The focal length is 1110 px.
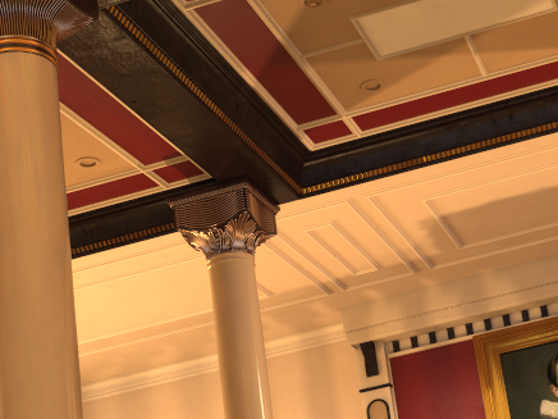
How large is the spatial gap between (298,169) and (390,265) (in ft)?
10.6

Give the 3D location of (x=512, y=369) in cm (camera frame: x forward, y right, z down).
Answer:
(1257, 269, 182)

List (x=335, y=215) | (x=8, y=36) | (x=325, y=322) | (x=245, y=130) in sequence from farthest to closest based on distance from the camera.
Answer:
(x=325, y=322)
(x=335, y=215)
(x=245, y=130)
(x=8, y=36)

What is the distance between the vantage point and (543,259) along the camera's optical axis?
1250 centimetres

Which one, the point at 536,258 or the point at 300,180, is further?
the point at 536,258

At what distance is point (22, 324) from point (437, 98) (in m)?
4.20

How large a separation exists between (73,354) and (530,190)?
627 cm

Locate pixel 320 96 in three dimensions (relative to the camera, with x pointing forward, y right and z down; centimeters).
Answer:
(841, 31, -81)

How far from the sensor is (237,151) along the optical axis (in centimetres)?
840

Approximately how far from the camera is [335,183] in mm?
9174

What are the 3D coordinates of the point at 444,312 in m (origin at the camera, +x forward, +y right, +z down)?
(12.77, 1.91, 1.16)

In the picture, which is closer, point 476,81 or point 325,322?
point 476,81

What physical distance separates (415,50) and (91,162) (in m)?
2.68

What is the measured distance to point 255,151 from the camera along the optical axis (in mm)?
8497

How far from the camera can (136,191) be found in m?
9.55

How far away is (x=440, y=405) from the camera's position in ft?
41.9

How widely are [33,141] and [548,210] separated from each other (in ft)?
21.9

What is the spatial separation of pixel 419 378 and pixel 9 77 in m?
8.11

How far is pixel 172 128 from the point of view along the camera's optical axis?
800cm

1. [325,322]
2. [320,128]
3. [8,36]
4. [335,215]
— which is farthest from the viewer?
[325,322]

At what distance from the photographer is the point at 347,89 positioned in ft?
27.4

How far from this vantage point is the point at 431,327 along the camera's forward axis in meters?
13.0

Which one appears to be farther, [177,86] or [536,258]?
[536,258]
